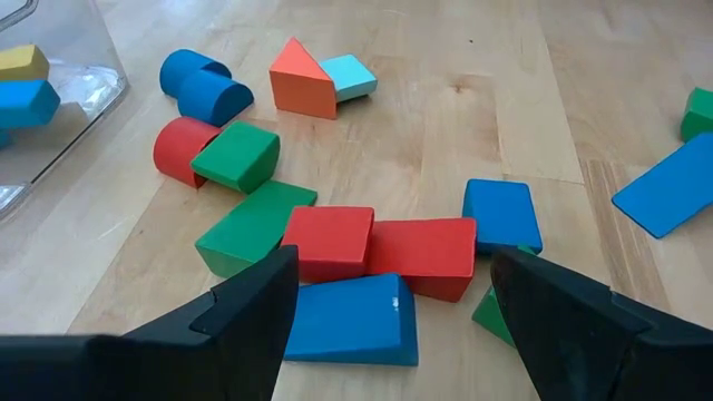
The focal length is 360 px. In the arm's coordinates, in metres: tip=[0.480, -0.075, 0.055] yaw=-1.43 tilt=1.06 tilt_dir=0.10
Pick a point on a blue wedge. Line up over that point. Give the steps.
Blue wedge: at (348, 319)
Spot straight below the gripper: (381, 311)
Error right in the picture ~ -0.012 m
Error up in the picture ~ -0.001 m
Picture right, in the arm's axes = (cos(yaw), sin(yaw)) = (cos(-1.43), sin(-1.43)) = (0.140, -0.990)
Picture up, in the arm's axes = (-sin(yaw), cos(yaw)) = (0.990, 0.140)
Move = error right * picture right + error up * picture up = -0.012 * (0.140, -0.990) + (-0.001) * (0.990, 0.140) = (-0.003, 0.012) m
New position = tip + move = (0.480, -0.075) + (-0.003, 0.012) = (0.477, -0.063) m
Length of the move = sqrt((-0.003)**2 + 0.012**2) = 0.012 m
Already lined up (within 0.02 m)? 0.012 < 0.02, so yes
